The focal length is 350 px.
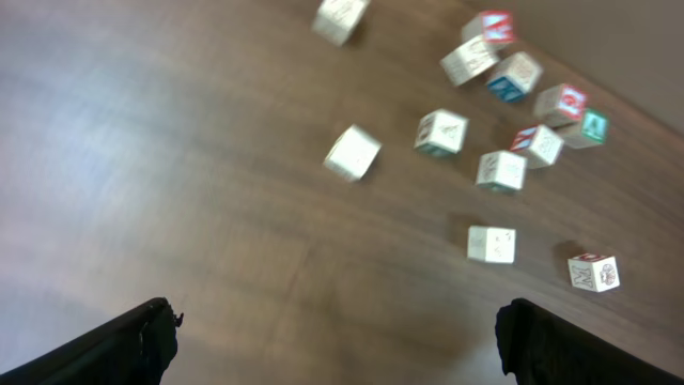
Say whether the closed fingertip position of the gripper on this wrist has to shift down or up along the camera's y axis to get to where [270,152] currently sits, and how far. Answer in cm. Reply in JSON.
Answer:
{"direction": "up", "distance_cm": 6.8}

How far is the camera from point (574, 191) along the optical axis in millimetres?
373

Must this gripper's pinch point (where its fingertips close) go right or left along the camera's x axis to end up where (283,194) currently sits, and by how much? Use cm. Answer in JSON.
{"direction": "left", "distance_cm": 4.9}

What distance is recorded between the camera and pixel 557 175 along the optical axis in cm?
36.8

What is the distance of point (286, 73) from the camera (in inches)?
11.87

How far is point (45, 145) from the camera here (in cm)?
25.1

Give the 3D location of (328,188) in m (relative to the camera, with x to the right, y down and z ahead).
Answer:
(-0.013, -0.004, 0.304)

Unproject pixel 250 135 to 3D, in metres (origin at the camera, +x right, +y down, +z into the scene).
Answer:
(-0.078, -0.049, 0.290)

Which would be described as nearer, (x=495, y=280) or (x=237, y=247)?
(x=237, y=247)

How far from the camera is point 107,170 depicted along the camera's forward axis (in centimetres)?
26.1

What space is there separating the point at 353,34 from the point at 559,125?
0.772ft

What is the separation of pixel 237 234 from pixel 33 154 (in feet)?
0.51

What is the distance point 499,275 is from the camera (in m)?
0.34

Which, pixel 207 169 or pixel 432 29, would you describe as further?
pixel 432 29

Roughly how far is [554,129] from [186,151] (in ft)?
1.20

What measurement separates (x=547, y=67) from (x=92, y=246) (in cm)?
46.0

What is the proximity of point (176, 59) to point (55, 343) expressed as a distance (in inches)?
9.04

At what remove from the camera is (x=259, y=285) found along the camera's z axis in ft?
0.93

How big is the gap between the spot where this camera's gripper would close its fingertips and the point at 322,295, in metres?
0.21

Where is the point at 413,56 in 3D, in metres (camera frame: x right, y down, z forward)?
(0.067, -0.133, 0.334)

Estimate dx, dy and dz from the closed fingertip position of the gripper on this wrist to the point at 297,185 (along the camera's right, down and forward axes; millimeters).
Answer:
(-38, -41, 202)

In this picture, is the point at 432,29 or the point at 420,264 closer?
the point at 420,264

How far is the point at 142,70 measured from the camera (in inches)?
10.70

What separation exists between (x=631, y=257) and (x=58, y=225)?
1.811 feet

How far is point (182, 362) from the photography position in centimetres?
26.4
